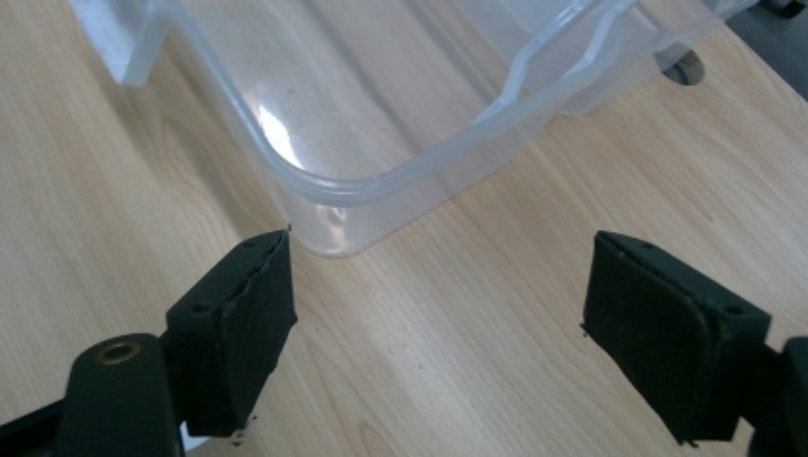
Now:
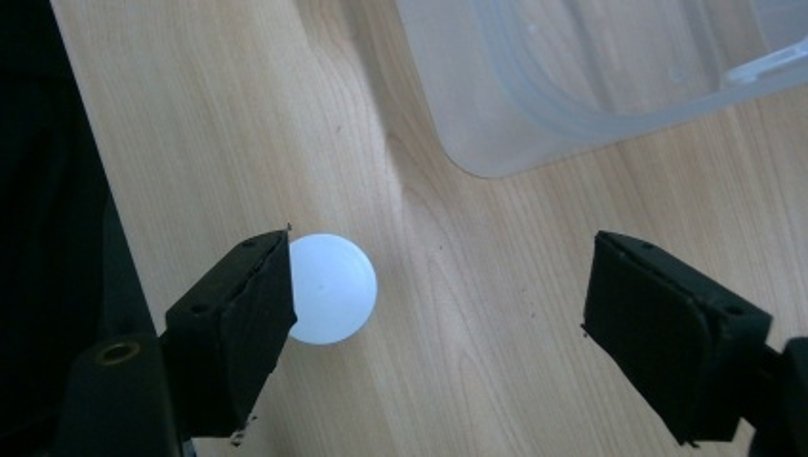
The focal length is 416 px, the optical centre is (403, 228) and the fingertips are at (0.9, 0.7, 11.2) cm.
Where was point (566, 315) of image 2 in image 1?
[452, 357]
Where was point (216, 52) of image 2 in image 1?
[73, 214]
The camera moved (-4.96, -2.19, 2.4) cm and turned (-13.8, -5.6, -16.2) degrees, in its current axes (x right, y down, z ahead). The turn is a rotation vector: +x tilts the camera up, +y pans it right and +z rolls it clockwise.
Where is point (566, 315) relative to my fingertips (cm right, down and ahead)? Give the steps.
In image 1: (452, 357)
Lens distortion: small
Corrected for the turn = (452, 357) rotated by (13.8, 5.6, 16.2) degrees = (467, 269)
Disparity in x = 467 − 566 = -99 px
Pixels from centre = 467 − 403 = 64 px
Depth = (focal length × move right − pixels from centre × move ahead) / disparity = (416 × (-4.96) − 64 × 2.4) / (-99) = (-2063.36 − 153.6) / (-99) = -2216.96 / (-99) = 22.4 cm
Right of the camera = (x − centre x) × depth / focal length = (566 − 403) × 22.4 / 416 = 8.8 cm
Down from the camera = (y − centre y) × depth / focal length = (315 − 228) × 22.4 / 416 = 4.7 cm
Offset = (right, down, depth) − fingertips = (8.8, 4.7, 22.4) − (0.9, 0.7, 11.2) = (7.9, 4.0, 11.2) cm
Between the fingers? no
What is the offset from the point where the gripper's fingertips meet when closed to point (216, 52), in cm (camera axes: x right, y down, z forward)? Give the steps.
In image 1: (73, 214)
Lens distortion: small
Corrected for the turn = (73, 214) rotated by (13.8, 5.6, 16.2) degrees = (147, 29)
Disparity in x = 147 − 216 = -69 px
Pixels from centre = 147 − 403 = -256 px
Depth = (focal length × move right − pixels from centre × move ahead) / disparity = (416 × (-4.96) − (-256) × 2.4) / (-69) = (-2063.36 − (-614.4)) / (-69) = -1448.96 / (-69) = 21.0 cm
Right of the camera = (x − centre x) × depth / focal length = (216 − 403) × 21.0 / 416 = -9.4 cm
Down from the camera = (y − centre y) × depth / focal length = (52 − 228) × 21.0 / 416 = -8.9 cm
Offset = (right, down, depth) − fingertips = (-9.4, -8.9, 21.0) − (0.9, 0.7, 11.2) = (-10.3, -9.6, 9.8) cm
Between the fingers? no
